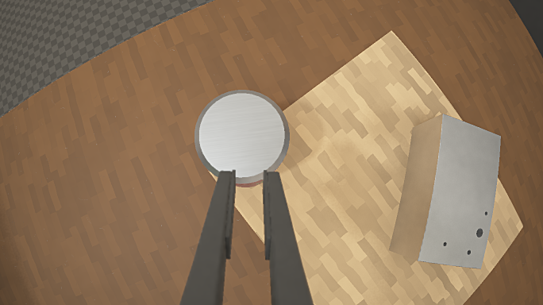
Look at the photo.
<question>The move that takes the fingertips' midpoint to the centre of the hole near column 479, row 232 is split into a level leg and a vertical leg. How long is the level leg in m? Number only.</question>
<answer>0.241</answer>
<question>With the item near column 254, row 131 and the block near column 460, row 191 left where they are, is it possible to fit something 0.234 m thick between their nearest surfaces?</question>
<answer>no</answer>
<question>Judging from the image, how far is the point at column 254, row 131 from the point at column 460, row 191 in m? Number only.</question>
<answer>0.217</answer>
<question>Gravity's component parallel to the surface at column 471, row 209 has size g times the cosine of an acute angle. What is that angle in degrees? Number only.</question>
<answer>90</answer>
